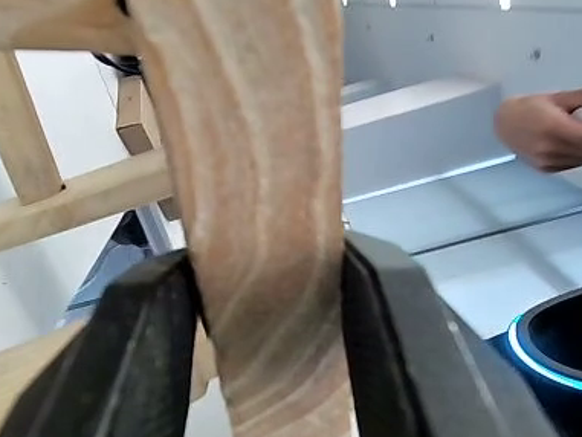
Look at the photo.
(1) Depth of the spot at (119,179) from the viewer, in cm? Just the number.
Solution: 18.5
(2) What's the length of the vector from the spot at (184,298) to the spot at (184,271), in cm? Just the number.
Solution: 0.5
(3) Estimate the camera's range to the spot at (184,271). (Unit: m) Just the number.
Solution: 0.082
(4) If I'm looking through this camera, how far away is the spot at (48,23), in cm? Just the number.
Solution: 8.1
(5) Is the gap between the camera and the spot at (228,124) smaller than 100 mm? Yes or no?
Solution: yes
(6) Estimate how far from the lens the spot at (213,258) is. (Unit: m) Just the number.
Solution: 0.080
